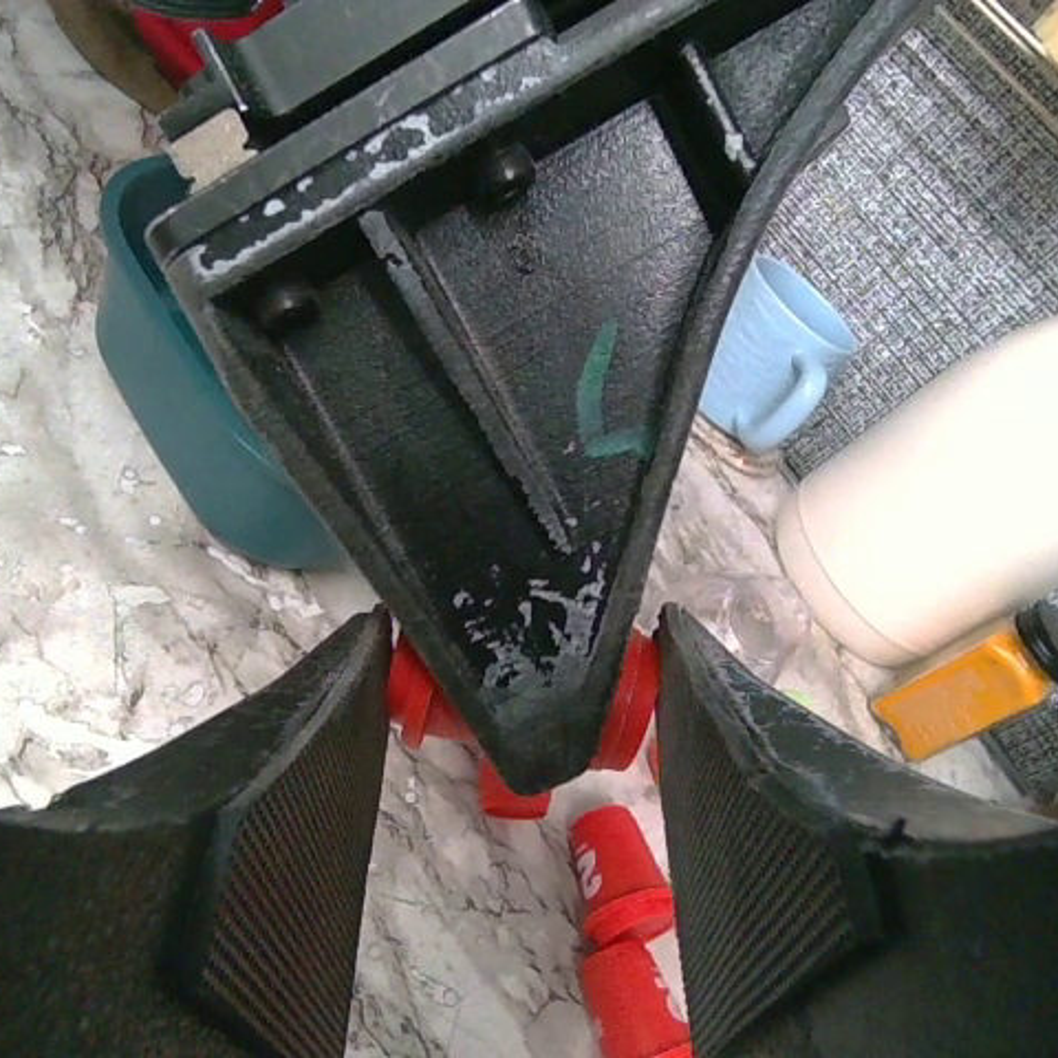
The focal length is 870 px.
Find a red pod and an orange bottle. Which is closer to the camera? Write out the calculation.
Red pod: at (627, 893), depth ≈ 29.3 cm
Orange bottle: at (1003, 671), depth ≈ 43.1 cm
Compare the depths: 29.3 < 43.1
Closer to the camera: red pod
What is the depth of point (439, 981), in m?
0.274
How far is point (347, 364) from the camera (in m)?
0.098
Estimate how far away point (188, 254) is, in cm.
8.9
